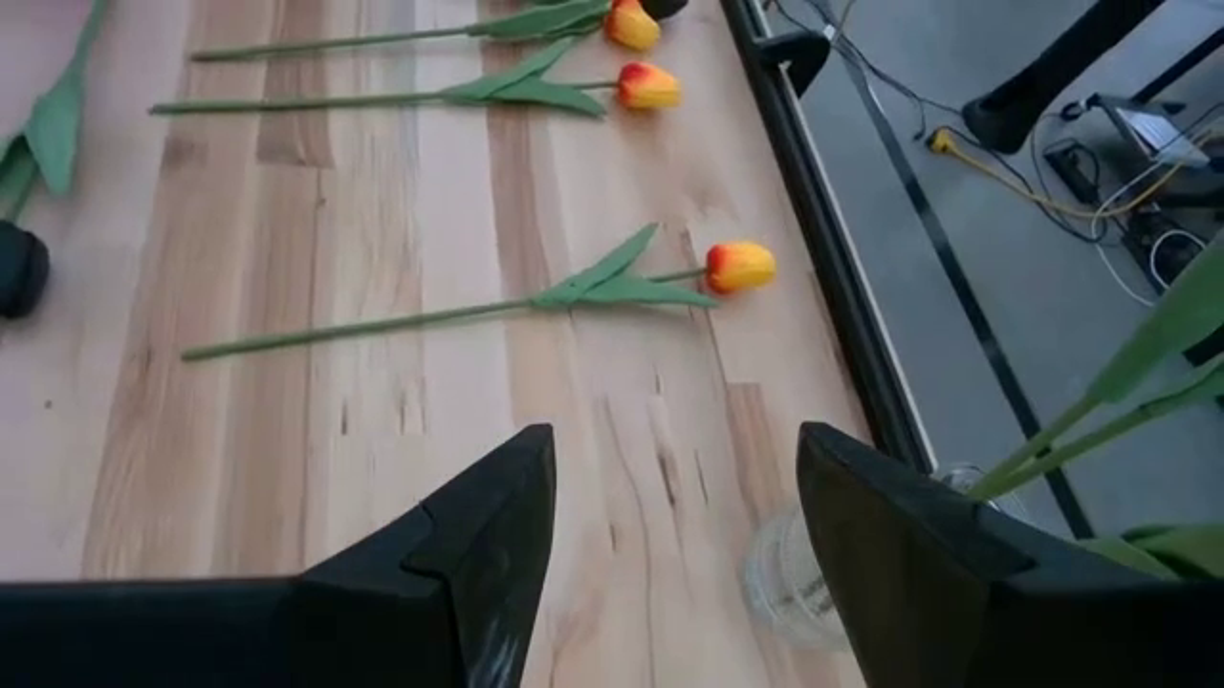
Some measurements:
Does the yellow-orange tulip seen at 741,266 measure less than 5 cm from side to side? Answer yes or no.
=> yes
Estimate the physical length of the yellow-orange tulip seen at 741,266 from the picture.
=> The estimate for the length of the yellow-orange tulip seen at 741,266 is 4.5 cm.
In this picture, how far from the camera is the yellow-orange tulip seen at 741,266?
=> From the viewpoint of this photo, the yellow-orange tulip seen at 741,266 is 38.7 cm away.
